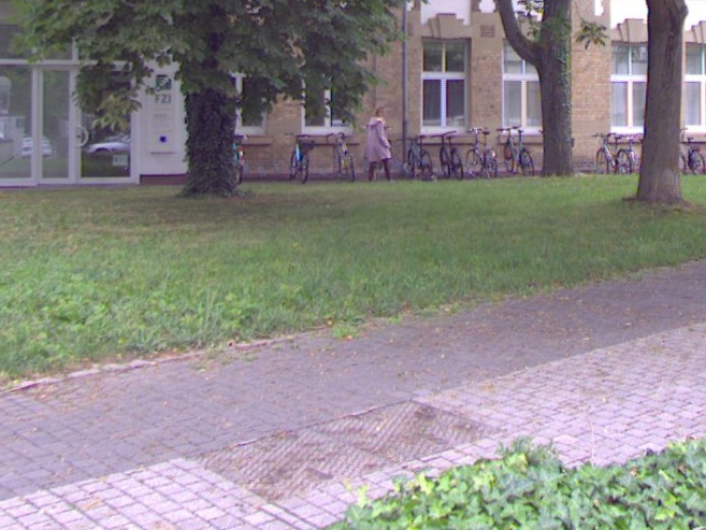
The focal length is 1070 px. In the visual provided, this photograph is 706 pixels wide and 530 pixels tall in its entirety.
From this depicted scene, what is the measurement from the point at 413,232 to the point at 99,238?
11.1 ft

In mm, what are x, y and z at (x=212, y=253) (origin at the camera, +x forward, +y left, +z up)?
(9838, 1266, 119)

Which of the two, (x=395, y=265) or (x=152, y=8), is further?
(x=152, y=8)

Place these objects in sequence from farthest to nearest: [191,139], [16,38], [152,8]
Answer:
[191,139] → [16,38] → [152,8]

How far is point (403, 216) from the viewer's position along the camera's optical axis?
12.9 metres

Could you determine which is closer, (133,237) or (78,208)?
(133,237)

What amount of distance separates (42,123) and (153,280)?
1680 cm

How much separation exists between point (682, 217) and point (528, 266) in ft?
13.2

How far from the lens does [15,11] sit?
12.2 meters

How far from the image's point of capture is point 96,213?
14806 millimetres

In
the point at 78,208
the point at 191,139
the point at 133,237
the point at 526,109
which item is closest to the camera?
the point at 133,237

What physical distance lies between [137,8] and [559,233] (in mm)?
4849

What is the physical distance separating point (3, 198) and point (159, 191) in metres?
2.52

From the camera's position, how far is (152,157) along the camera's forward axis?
876 inches

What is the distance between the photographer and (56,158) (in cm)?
2384

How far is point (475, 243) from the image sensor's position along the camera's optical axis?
1048cm

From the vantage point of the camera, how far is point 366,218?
12738 mm

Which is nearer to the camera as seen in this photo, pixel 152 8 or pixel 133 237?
pixel 152 8

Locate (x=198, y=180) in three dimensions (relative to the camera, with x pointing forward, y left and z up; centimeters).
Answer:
(1717, 245, 132)

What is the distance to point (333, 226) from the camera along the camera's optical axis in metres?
11.9

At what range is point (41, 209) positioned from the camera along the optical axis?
619 inches

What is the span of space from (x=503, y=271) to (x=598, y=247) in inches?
68.7

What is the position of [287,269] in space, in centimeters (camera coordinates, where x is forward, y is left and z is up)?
(891, 53, -2)
